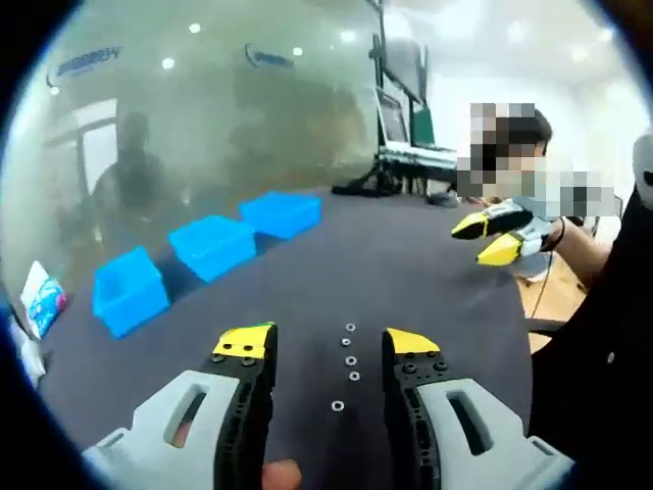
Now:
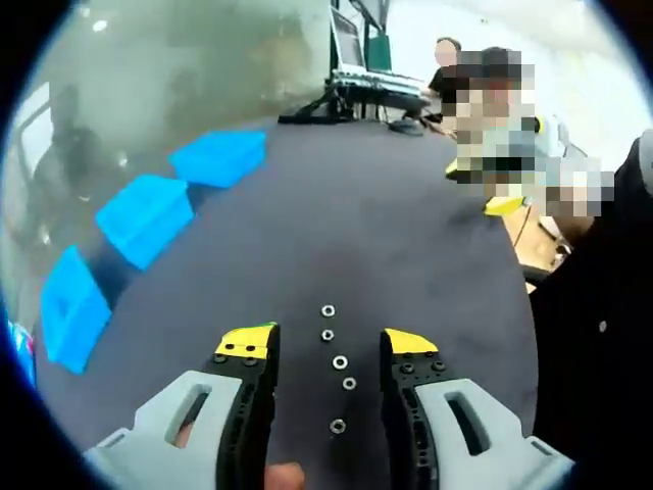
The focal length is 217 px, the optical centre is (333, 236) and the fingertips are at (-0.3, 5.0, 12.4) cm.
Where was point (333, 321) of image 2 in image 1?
[353, 335]
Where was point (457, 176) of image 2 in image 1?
[473, 231]
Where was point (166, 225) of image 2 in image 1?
[231, 254]
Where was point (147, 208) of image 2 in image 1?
[216, 238]
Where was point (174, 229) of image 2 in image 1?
[238, 259]
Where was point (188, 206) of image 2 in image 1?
[252, 245]
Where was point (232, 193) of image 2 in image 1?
[289, 244]
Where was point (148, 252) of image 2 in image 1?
[213, 271]
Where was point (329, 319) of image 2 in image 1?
[350, 333]
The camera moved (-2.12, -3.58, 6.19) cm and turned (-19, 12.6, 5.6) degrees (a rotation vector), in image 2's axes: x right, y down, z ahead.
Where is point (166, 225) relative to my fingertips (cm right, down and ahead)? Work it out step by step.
Same point in image 1: (231, 254)
Lens distortion: too large to triangulate
Estimated depth ~ 20.8 cm
Right of the camera ~ -20.4 cm
Down from the camera ~ -1.4 cm
Offset = (right, down, depth) - fingertips = (-20.4, -1.4, 20.8) - (-0.3, 5.0, 12.4) = (-20.1, -6.4, 8.4) cm
Between the fingers? no
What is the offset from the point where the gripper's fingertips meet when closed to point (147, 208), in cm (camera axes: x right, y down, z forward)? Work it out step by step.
Same point in image 1: (216, 238)
Lens distortion: too large to triangulate
Estimated depth ~ 19.3 cm
Right of the camera ~ -23.0 cm
Down from the camera ~ -3.4 cm
Offset = (right, down, depth) - fingertips = (-23.0, -3.4, 19.3) - (-0.3, 5.0, 12.4) = (-22.7, -8.4, 6.9) cm
Between the fingers? no
